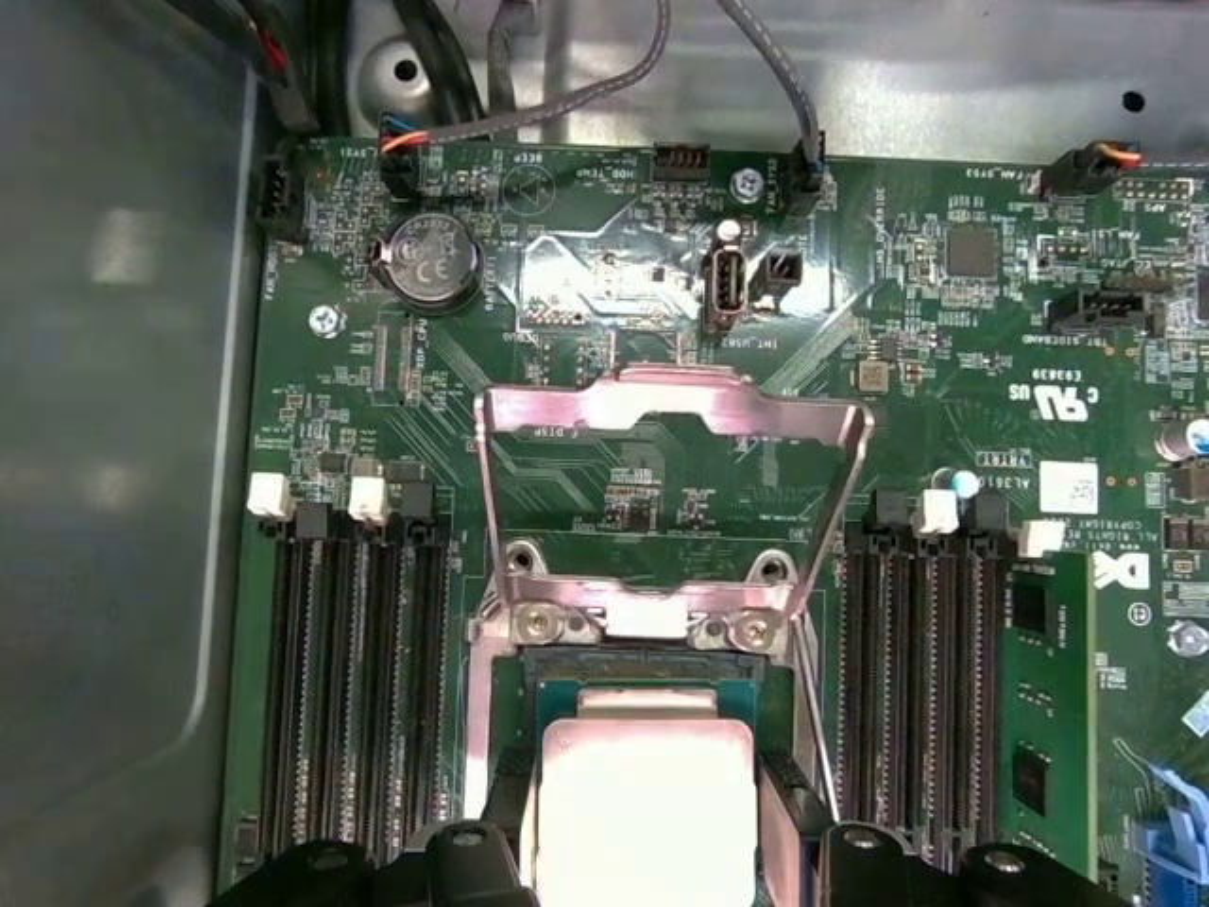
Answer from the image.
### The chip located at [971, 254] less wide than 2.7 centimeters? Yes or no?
Yes

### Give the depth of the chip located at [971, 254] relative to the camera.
17.1 centimeters

